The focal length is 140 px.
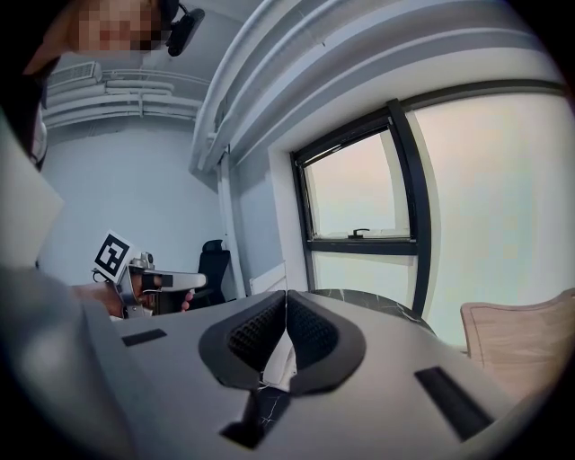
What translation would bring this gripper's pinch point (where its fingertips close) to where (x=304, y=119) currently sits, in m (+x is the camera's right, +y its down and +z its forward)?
(0.085, -0.670, 0.535)

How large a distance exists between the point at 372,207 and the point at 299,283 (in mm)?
823

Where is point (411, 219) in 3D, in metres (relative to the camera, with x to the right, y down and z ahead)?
(0.630, -0.048, 0.568)

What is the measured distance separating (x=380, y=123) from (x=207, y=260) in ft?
6.078

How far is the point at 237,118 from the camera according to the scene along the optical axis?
72.1 centimetres

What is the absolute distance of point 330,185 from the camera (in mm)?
973

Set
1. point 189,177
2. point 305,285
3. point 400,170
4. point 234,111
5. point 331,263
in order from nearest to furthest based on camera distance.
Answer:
point 400,170
point 234,111
point 331,263
point 305,285
point 189,177

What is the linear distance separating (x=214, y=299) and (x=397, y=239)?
154.2cm

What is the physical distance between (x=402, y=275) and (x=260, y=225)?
1.105m

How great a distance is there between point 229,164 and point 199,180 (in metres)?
0.444

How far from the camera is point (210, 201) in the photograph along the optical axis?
1.492 meters

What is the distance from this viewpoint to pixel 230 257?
1.311m

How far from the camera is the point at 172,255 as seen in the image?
116.4 cm

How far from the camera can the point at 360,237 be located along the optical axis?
33.93 inches

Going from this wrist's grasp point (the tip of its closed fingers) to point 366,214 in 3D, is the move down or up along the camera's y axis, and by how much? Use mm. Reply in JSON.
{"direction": "up", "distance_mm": 148}

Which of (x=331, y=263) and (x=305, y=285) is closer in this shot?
(x=331, y=263)

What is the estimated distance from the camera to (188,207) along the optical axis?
131.4 cm

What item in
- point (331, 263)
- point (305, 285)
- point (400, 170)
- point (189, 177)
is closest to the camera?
point (400, 170)

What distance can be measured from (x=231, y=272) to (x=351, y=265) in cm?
122.8

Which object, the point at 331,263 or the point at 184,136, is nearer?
the point at 331,263

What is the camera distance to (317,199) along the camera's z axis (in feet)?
3.565

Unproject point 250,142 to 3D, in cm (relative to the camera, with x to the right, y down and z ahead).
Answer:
(-35.8, -77.5, 107.5)

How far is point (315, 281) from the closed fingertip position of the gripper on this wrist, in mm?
1210

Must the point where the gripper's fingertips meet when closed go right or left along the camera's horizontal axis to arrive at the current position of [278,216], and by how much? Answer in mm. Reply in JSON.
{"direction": "left", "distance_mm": 83}

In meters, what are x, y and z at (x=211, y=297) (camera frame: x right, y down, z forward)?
(-0.755, 0.664, 1.122)

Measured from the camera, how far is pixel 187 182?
1.303 metres
